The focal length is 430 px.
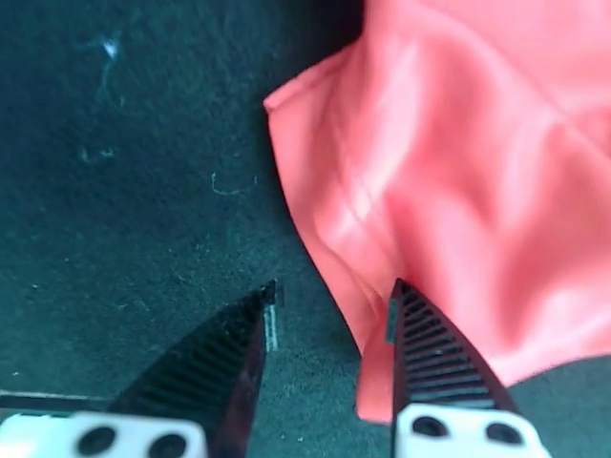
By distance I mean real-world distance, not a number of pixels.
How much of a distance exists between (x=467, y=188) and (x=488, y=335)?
45 mm

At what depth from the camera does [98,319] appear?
0.166 m

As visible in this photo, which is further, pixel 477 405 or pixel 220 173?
pixel 220 173

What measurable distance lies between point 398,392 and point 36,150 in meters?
0.124

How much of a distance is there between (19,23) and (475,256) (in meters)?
0.140

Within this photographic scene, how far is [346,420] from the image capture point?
0.186 m

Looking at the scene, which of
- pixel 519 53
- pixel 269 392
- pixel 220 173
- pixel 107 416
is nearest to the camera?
pixel 107 416

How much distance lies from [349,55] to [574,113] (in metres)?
0.058

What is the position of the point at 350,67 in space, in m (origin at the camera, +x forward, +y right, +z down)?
(0.111, 0.013, -0.040)

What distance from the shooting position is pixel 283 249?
0.145 metres

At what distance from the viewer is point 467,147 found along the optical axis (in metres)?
0.113

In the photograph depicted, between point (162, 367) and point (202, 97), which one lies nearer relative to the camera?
point (162, 367)

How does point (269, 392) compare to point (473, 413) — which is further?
point (269, 392)

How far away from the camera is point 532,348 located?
0.421 feet

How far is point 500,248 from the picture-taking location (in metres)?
0.123

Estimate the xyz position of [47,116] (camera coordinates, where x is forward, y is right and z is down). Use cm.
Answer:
(12.8, -7.5, -3.1)

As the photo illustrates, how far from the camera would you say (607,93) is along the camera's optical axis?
10.7 centimetres

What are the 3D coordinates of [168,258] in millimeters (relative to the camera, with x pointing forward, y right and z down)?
(150, -46, 12)

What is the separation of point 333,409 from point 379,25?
15.0cm

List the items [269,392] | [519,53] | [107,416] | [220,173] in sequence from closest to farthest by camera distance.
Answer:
[107,416], [519,53], [220,173], [269,392]

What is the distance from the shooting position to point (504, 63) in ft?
0.341

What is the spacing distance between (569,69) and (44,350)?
20.5 centimetres

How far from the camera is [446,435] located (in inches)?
2.98
